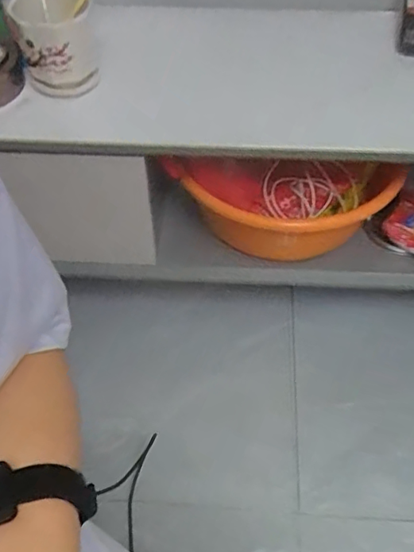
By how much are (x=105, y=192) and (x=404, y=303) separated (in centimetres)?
56.7

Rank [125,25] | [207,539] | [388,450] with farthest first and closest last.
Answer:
1. [125,25]
2. [388,450]
3. [207,539]

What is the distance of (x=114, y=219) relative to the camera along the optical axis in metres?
0.844

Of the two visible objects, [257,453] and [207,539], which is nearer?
[207,539]

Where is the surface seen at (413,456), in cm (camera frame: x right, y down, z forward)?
(34.7, 30.3, 88.3)

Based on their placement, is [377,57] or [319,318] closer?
[377,57]

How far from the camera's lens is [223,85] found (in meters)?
1.081

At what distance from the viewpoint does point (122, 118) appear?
1281 mm

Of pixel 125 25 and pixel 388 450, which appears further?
pixel 125 25

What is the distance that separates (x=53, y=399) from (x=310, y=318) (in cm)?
75.5

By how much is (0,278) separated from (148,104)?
0.993 metres

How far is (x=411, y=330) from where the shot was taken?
3.192ft

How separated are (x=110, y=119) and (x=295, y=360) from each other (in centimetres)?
71.4

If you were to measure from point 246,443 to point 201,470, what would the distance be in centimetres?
9.3

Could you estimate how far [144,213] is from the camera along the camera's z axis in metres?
0.816

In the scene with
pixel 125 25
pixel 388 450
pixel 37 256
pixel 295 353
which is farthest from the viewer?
pixel 125 25

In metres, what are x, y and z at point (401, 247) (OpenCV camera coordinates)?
(0.326, -0.046, 0.914)

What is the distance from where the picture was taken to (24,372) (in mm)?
335

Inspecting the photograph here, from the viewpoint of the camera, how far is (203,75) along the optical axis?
1.108 meters

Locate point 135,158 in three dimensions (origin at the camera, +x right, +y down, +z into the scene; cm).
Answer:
(-9.6, -15.6, 74.2)

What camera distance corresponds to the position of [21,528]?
265 millimetres

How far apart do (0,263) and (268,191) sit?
23.04 inches

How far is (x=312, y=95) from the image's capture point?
39.28 inches
